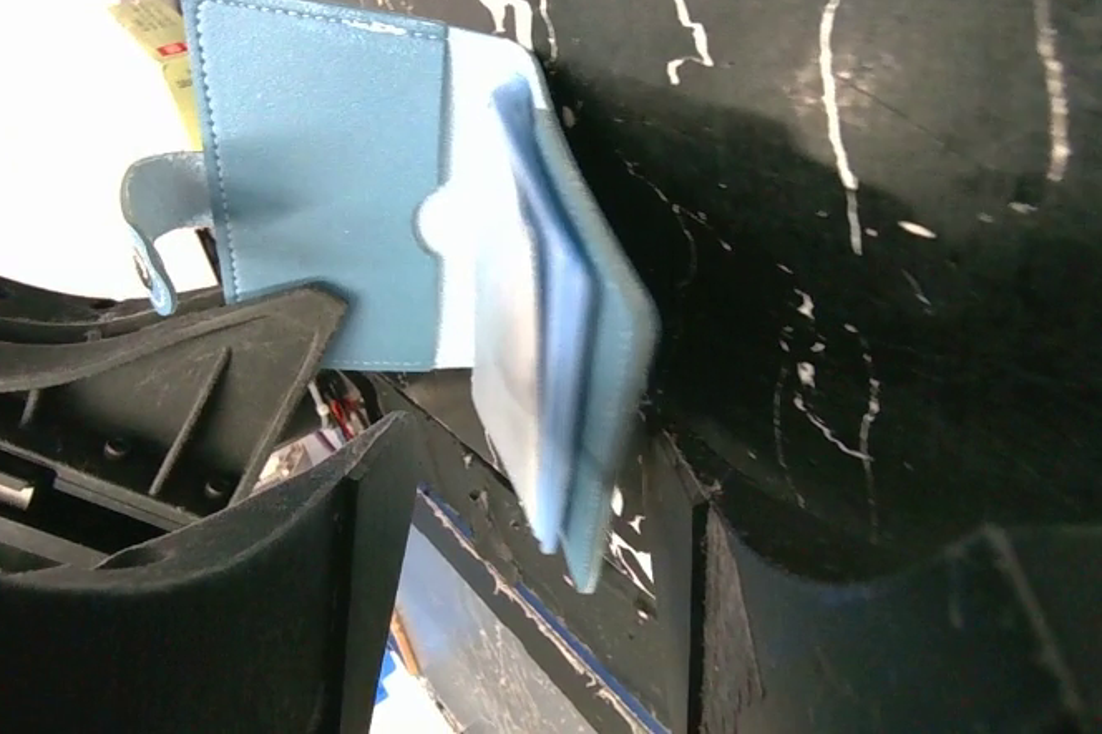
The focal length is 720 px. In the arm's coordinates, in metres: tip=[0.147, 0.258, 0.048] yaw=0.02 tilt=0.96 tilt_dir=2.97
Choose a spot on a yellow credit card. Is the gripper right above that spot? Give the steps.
Yellow credit card: at (150, 19)
Going straight down, the gripper lands at: (536, 422)
Error right in the picture ≈ -0.380 m
Error up in the picture ≈ -0.011 m (as if seen from straight overhead; perspective puts the point's pixel above the landing spot)
Picture right, in the arm's axes = (cos(yaw), sin(yaw)) = (cos(0.02), sin(0.02)) = (1.000, 0.020)
Picture up, in the arm's axes = (-sin(yaw), cos(yaw)) = (-0.020, 1.000)
Move = error right × picture right + error up × picture up = -0.380 × (1.000, 0.020) + (-0.011) × (-0.020, 1.000) = (-0.380, -0.019) m
New position = tip + move = (0.147, 0.258) + (-0.380, -0.019) = (-0.233, 0.239) m
Distance to move = √((-0.380)² + (-0.019)²) = 0.380 m
Lined up (within 0.02 m)? 0.380 ≥ 0.02, so no
